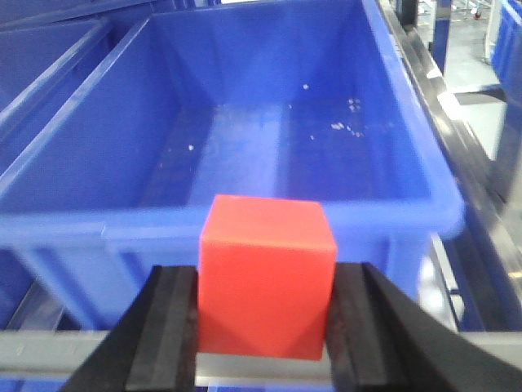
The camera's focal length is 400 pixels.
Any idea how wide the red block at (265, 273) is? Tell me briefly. I'd estimate 3.3 centimeters.
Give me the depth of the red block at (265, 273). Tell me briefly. Roughly 10.0 centimeters from the viewpoint.
